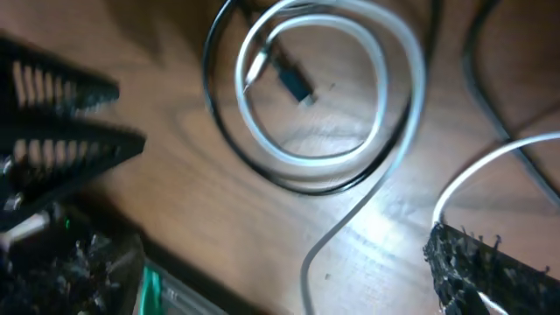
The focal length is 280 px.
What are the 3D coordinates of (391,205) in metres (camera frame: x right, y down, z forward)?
(0.068, 0.029, 0.169)

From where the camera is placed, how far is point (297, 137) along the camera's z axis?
7.33 inches

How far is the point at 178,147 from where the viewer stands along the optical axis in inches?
9.84

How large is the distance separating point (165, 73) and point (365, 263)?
0.208 m

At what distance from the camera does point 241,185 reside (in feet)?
0.741

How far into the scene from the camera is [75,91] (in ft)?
0.626

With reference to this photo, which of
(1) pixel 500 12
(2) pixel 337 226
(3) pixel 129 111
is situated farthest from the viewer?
(3) pixel 129 111

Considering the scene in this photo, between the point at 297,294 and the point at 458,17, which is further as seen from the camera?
the point at 297,294

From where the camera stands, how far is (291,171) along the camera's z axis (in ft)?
0.647

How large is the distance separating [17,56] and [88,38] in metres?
0.120

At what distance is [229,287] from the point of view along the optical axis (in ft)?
0.918

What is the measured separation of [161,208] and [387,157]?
235 millimetres

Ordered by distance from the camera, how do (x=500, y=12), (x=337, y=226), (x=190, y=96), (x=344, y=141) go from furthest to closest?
(x=190, y=96) → (x=337, y=226) → (x=344, y=141) → (x=500, y=12)

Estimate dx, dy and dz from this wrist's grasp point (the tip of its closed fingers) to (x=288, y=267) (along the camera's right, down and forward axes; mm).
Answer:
(9, 55, 135)

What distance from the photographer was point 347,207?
0.184 metres

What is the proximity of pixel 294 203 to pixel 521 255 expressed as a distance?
129 millimetres

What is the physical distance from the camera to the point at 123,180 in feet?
1.042

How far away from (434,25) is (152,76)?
0.680 ft

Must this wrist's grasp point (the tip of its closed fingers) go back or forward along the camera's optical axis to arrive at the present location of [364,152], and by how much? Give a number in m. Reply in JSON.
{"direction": "forward", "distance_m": 0.072}

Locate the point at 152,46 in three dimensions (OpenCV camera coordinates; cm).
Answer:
(-10.0, -8.8, 22.6)

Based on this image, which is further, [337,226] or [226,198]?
[226,198]

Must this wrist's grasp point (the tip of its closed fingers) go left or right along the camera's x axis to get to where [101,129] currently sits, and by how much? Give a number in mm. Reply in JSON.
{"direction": "left", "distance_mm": 90}

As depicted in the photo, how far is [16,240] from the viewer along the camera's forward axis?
331mm

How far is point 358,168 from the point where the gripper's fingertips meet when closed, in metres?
0.095

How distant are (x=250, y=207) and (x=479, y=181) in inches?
6.06

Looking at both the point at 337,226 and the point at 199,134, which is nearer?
the point at 337,226

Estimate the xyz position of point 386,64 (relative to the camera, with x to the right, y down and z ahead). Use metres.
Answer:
(0.056, -0.047, 0.146)
